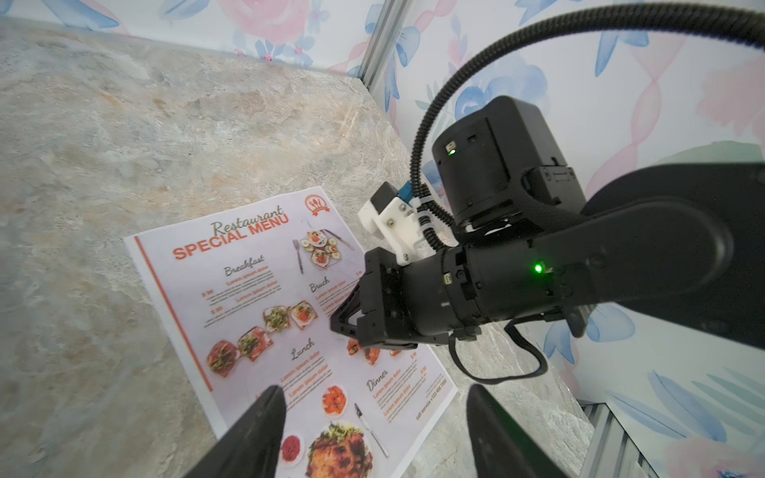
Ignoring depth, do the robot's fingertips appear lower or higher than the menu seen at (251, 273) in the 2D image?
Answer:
In the 2D image, the robot's fingertips appear lower than the menu seen at (251, 273).
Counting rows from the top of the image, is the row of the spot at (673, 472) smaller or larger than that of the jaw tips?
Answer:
The row number is larger for the spot at (673, 472).
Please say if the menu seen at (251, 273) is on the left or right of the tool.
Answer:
Left, judging by the image.
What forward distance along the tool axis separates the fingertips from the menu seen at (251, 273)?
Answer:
16.9 centimetres in the pointing direction.
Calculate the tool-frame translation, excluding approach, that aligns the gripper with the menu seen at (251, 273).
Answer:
Go 12.8 centimetres to the left and 6.1 centimetres down.
